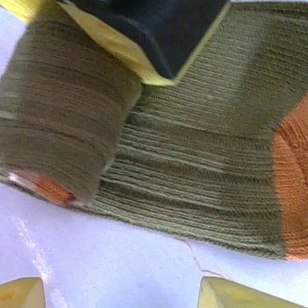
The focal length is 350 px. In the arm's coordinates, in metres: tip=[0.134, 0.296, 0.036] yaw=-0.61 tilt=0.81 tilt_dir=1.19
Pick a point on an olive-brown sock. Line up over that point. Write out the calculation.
Olive-brown sock: at (207, 135)
Going straight down, the gripper lands at: (141, 293)
Gap right in the image ≈ 0.026 m
Gap up in the image ≈ 0.052 m
Image right, in the arm's axes = (cos(yaw), sin(yaw)) = (cos(-0.61), sin(-0.61)) = (0.820, -0.573)
Image up, in the arm's axes = (-sin(yaw), cos(yaw)) = (0.573, 0.820)
Move = gap right * image right + gap up * image up = 0.026 * (0.820, -0.573) + 0.052 * (0.573, 0.820) = (0.051, 0.028) m
New position = tip + move = (0.134, 0.296) + (0.051, 0.028) = (0.185, 0.324) m
Length of the move = sqrt(0.051^2 + 0.028^2) = 0.058 m
Lined up to begin with (within 0.02 m)? 0.058 >= 0.02, so no
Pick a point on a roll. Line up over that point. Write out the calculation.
Roll: at (56, 126)
Going straight down, the gripper lands at: (141, 293)
Gap right in the image ≈ -0.017 m
Gap up in the image ≈ 0.047 m
Image right, in the arm's axes = (cos(yaw), sin(yaw)) = (cos(-0.61), sin(-0.61)) = (0.820, -0.573)
Image up, in the arm's axes = (-sin(yaw), cos(yaw)) = (0.573, 0.820)
Move = gap right * image right + gap up * image up = -0.017 * (0.820, -0.573) + 0.047 * (0.573, 0.820) = (0.013, 0.048) m
New position = tip + move = (0.134, 0.296) + (0.013, 0.048) = (0.147, 0.344) m
Length of the move = sqrt(0.013^2 + 0.048^2) = 0.050 m
Lined up to begin with (within 0.02 m)? 0.050 >= 0.02, so no
